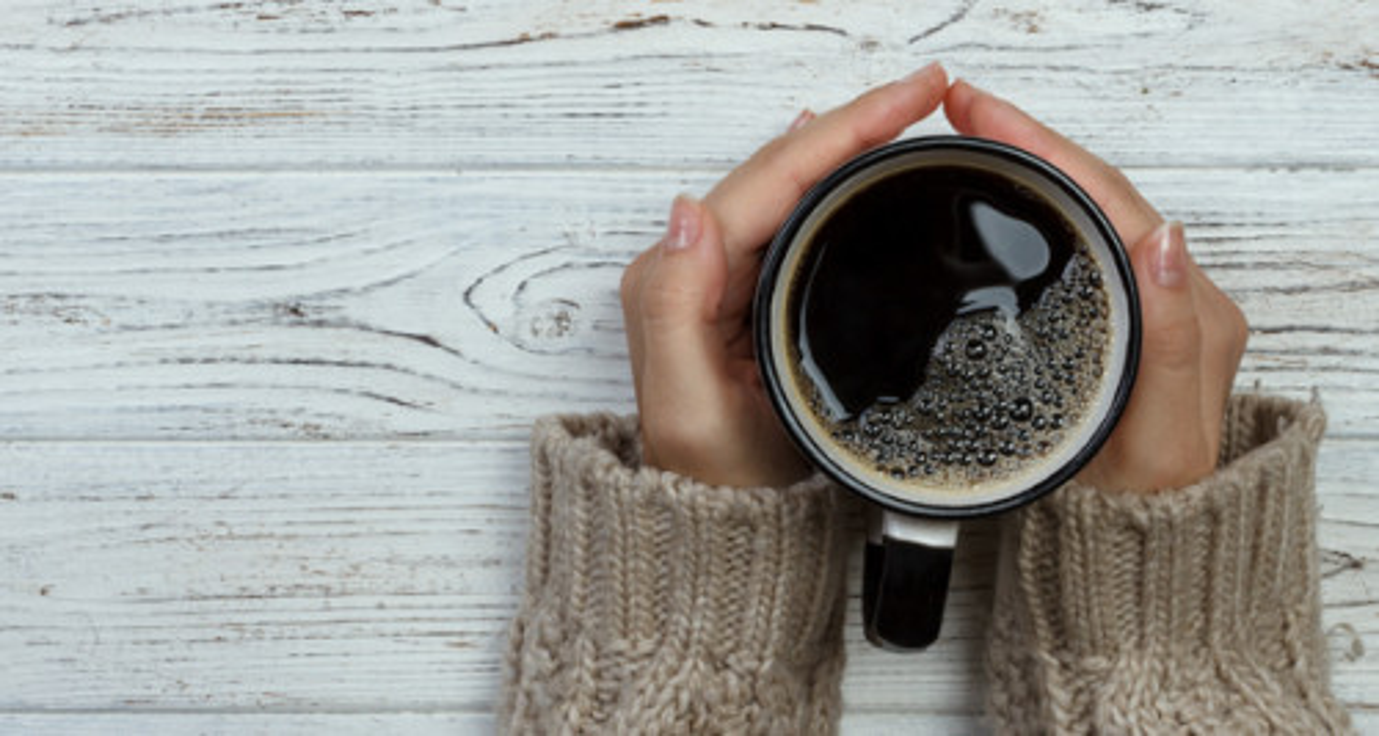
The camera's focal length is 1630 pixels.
the black mug near (941, 351) measured width: 3.6 inches.
estimated depth of the mug rim near (790, 241): 14.6 inches.
the black mug near (941, 351) camera distance: 15.7 inches.
